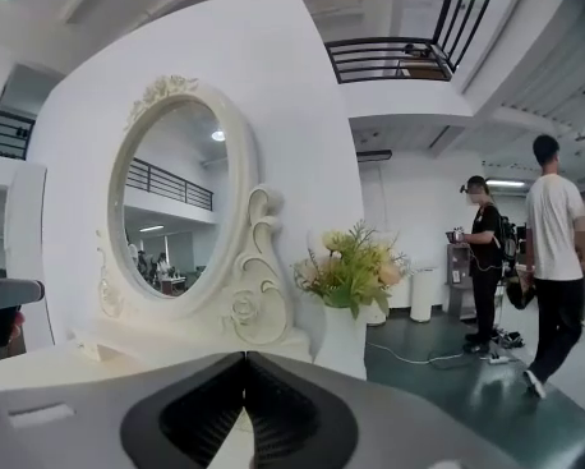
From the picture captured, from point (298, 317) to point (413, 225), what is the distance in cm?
331.6

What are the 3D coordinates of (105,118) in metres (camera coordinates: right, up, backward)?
(-0.792, 0.570, -0.560)

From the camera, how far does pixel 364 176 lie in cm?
319.1

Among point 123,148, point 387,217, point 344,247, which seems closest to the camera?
point 344,247

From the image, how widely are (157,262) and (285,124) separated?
51.4cm

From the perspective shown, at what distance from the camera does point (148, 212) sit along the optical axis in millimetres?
506

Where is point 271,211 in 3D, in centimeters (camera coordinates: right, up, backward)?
(-4.3, 4.9, -40.8)

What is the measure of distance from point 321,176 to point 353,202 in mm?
84

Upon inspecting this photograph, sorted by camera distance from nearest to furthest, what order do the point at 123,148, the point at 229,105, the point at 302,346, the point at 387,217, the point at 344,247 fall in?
the point at 344,247, the point at 302,346, the point at 229,105, the point at 123,148, the point at 387,217

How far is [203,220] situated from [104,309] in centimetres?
54.9

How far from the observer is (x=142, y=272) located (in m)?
0.486

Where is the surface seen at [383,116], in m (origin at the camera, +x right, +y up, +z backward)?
(1.107, 1.374, -2.121)

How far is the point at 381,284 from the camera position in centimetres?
29.7

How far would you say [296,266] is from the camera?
0.395m

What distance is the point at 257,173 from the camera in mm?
419

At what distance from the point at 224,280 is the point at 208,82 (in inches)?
22.12

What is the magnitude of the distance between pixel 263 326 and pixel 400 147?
11.505 feet

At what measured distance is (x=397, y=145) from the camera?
2.856 meters

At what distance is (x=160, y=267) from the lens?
1.561 feet

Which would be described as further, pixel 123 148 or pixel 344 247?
pixel 123 148

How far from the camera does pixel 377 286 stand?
294 millimetres

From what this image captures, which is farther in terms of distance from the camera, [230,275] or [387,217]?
[387,217]

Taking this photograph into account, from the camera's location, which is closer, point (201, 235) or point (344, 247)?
point (344, 247)
